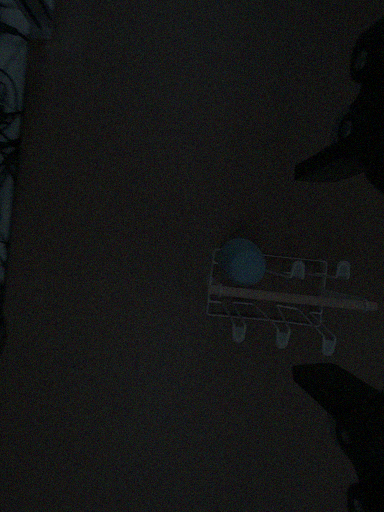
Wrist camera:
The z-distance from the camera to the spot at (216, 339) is 0.62 m.
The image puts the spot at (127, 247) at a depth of 0.62 m.
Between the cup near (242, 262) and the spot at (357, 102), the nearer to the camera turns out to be the spot at (357, 102).
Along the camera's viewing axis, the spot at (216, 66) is 0.63 m out.
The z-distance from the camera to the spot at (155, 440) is 0.62 m.
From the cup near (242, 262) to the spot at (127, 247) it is 0.26 m.
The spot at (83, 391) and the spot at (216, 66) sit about 0.71 m from each other.
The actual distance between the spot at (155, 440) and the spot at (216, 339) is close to 0.24 m.
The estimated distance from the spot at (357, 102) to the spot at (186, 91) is 0.59 m.
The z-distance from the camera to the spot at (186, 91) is 0.63 m.
